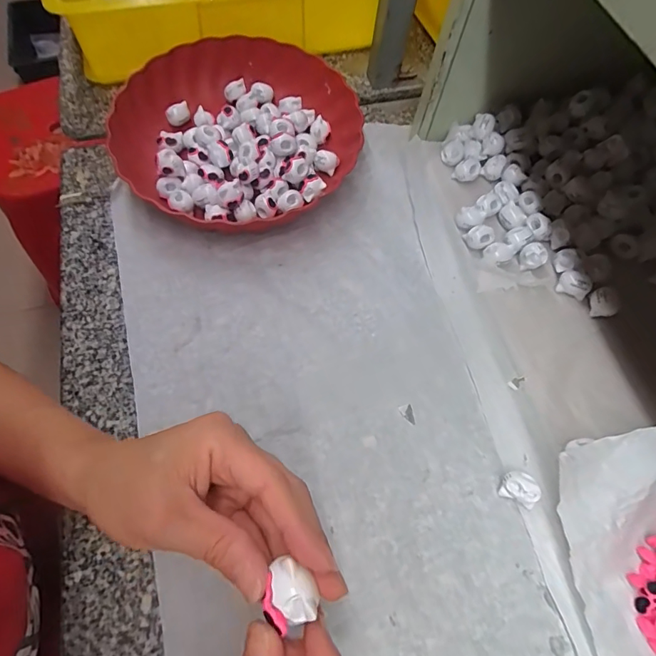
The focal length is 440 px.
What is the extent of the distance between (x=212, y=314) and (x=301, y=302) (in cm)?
8.2

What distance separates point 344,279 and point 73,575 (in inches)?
12.33

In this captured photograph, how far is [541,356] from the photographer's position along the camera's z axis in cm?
38.1

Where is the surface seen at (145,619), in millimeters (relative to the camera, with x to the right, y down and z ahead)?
(-123, 196, 294)

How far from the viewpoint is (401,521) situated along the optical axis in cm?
33.3

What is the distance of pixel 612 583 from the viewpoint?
30.6 cm

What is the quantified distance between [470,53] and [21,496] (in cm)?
51.5

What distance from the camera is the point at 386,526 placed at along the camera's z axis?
1.084 ft

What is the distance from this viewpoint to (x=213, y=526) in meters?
0.193

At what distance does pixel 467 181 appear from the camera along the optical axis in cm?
45.1

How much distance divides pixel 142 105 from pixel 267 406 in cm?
33.1

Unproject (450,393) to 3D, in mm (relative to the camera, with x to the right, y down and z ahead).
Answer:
(102, 54, 378)

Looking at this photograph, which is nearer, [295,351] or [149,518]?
[149,518]

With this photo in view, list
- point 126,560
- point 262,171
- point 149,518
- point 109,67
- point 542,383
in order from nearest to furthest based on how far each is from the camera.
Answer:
point 149,518
point 126,560
point 542,383
point 262,171
point 109,67

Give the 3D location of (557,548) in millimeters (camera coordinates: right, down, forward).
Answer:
(165, 159, 334)

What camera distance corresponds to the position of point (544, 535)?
0.338m

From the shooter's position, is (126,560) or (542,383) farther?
(542,383)

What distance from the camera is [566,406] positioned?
1.200ft

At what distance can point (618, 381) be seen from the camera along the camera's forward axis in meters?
0.378

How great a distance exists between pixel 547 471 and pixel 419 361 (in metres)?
0.126

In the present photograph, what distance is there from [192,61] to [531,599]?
23.09 inches

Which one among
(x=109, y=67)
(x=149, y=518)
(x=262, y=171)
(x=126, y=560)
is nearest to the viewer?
(x=149, y=518)

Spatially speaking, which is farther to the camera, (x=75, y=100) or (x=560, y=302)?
(x=75, y=100)
